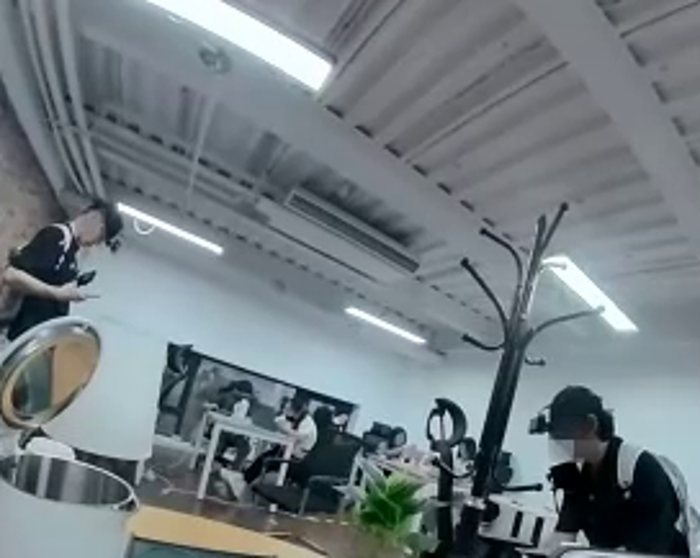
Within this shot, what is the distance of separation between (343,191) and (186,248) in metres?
2.65

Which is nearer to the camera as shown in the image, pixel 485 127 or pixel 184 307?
pixel 485 127

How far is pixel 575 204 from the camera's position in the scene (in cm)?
262.2

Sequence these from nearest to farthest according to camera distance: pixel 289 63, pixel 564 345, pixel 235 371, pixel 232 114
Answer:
pixel 289 63
pixel 232 114
pixel 564 345
pixel 235 371

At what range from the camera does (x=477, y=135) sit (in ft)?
8.12

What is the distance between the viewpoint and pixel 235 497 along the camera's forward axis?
11.866 feet

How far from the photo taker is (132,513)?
311 mm

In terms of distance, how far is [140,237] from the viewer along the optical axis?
198.67 inches

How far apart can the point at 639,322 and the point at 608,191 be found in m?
1.75

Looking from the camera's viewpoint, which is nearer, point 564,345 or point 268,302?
point 564,345

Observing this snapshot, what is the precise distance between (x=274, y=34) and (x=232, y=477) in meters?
3.58

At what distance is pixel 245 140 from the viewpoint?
11.426 ft

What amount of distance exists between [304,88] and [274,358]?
3.54m

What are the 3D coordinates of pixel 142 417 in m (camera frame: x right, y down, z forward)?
(-0.300, 0.180, 0.520)

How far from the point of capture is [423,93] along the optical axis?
2360 millimetres

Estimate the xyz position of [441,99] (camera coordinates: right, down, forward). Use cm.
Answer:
(51.3, -113.0, 234.0)

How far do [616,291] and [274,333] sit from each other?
4249mm

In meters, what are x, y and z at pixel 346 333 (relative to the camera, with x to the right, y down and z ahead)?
(-0.067, 0.742, 5.454)

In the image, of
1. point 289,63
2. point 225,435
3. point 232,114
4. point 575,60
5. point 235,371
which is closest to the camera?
point 575,60

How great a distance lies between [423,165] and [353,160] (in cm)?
57.2

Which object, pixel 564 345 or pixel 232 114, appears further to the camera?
pixel 564 345

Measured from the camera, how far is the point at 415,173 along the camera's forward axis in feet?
9.72

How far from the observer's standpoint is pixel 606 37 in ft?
4.68
